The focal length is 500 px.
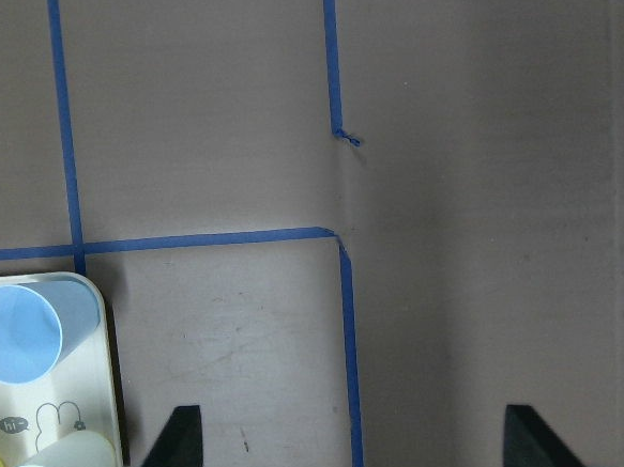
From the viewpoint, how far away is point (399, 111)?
1.417 ft

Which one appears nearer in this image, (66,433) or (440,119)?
(440,119)

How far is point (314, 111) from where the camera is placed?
43.5 centimetres

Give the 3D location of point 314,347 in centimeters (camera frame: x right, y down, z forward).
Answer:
(0.2, 10.4, 45.0)

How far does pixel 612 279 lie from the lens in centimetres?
43.6

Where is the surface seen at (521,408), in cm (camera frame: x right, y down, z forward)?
(6.0, 5.0, 14.0)

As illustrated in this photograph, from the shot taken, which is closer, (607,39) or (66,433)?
(607,39)

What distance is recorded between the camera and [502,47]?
1.395 ft

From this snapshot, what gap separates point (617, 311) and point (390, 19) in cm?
32.6

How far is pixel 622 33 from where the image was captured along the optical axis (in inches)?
16.56

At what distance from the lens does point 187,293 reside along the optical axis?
1.480 feet

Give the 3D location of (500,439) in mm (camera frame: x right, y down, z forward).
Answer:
(172, 189, 449)

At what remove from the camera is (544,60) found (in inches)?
16.71

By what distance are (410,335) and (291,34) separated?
11.22 inches

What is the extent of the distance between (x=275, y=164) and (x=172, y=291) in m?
0.15

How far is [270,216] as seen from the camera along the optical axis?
44.3cm

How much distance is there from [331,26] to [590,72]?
22.6 cm

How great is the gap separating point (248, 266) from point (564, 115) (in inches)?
12.05

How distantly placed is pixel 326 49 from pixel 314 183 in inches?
4.55

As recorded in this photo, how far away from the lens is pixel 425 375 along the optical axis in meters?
0.45

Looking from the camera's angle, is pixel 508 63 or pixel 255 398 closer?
pixel 508 63
